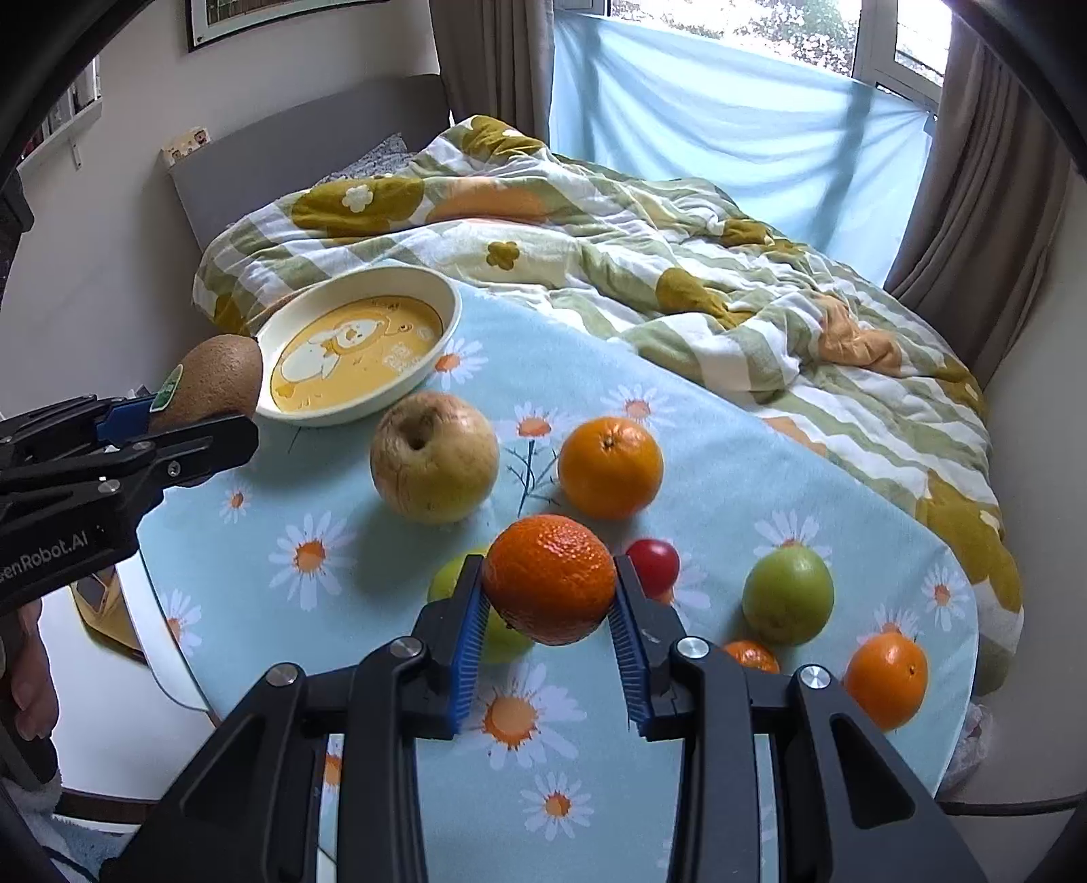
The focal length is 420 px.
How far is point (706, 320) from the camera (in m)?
0.532
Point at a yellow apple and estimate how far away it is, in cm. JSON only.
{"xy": [434, 457], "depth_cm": 19.5}
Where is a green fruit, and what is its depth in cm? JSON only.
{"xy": [789, 595], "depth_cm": 16.9}
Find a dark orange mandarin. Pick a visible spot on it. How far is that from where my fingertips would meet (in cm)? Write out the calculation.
Where the fingertips would meet: pixel (547, 579), depth ≈ 12.9 cm
Dark orange mandarin: pixel (549, 578), depth ≈ 9.5 cm
Ahead = object depth − fingertip depth = 9.5 − 12.9 = -3.4 cm
Right of the fingertips ≈ 0.0 cm
Down from the fingertips ≈ -1.0 cm
Straight-line distance = √(ahead² + right² + down²) = √((-3.4)² + 0.0² + (-1.0)²) = 3.5 cm
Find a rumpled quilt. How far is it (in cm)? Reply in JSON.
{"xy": [612, 238], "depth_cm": 76.6}
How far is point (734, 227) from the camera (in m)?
0.848
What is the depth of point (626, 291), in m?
0.666
